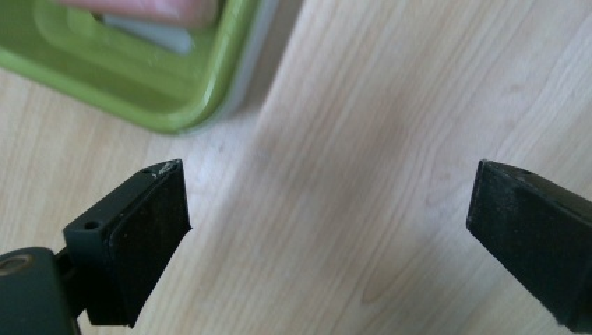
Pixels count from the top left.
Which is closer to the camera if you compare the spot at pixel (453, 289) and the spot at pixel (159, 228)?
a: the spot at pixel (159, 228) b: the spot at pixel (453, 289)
a
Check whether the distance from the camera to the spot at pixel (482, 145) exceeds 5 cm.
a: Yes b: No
a
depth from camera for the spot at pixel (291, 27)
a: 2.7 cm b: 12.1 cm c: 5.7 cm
b
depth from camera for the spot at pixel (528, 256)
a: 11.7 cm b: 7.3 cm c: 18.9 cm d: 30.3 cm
b
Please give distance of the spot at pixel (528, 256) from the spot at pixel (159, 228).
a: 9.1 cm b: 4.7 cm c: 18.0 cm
a
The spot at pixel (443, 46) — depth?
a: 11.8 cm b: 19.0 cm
a
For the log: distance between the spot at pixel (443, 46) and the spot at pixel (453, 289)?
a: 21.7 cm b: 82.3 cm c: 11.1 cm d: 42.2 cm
c
